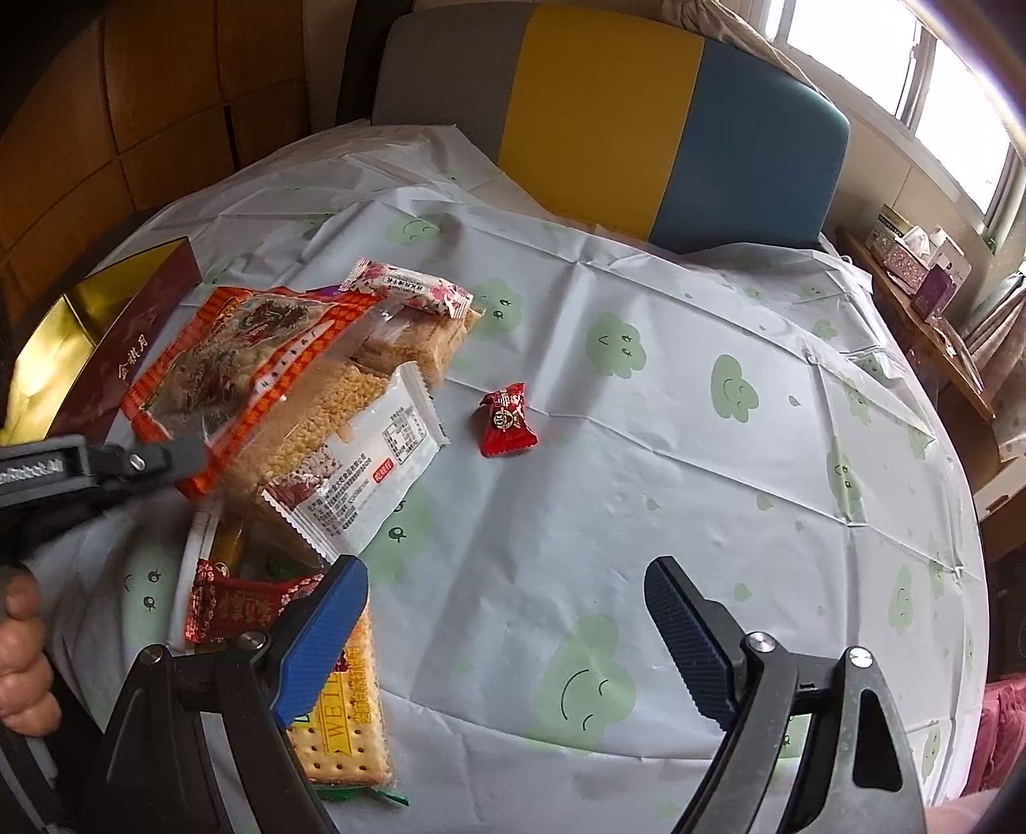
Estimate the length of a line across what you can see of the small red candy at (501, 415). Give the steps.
Actual span: about 3.5 cm
Endpoints: (495, 391), (511, 454)
Span in the image = sqrt((511 - 495)^2 + (454 - 391)^2) = 65 px
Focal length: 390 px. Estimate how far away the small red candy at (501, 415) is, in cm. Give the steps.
Depth = focal length * actual span / span in the image = 390 * 3.5 / 65 = 21.0 cm
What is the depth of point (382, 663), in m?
0.142
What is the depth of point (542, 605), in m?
0.165
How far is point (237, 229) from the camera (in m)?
0.324
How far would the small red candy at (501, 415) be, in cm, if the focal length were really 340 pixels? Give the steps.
Depth = focal length * actual span / span in the image = 340 * 3.5 / 65 = 18.3 cm
